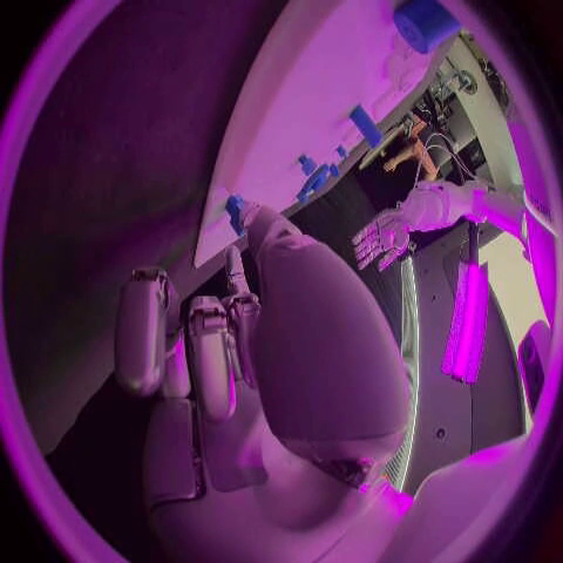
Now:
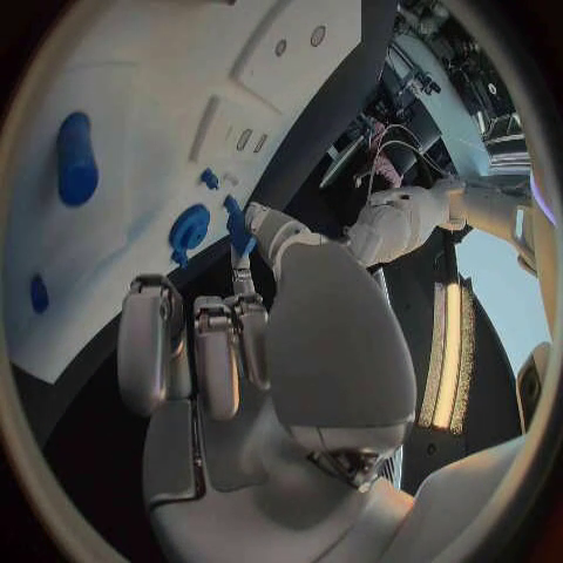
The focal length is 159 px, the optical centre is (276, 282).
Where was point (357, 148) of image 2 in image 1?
[396, 135]
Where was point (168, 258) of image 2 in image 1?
[293, 196]
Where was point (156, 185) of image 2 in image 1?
[331, 147]
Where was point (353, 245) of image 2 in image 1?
[406, 213]
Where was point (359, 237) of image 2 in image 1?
[410, 208]
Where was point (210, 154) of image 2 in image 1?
[350, 139]
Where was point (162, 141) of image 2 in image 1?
[349, 128]
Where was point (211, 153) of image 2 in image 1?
[350, 138]
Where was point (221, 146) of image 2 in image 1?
[354, 136]
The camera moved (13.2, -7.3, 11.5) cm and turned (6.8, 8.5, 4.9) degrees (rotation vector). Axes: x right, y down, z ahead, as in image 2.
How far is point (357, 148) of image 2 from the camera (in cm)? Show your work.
In image 1: (396, 135)
Lens distortion: too large to triangulate
Depth by eye: about 112.9 cm
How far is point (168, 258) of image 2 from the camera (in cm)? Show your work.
In image 1: (293, 196)
Lens distortion: too large to triangulate
Depth by eye: about 19.5 cm
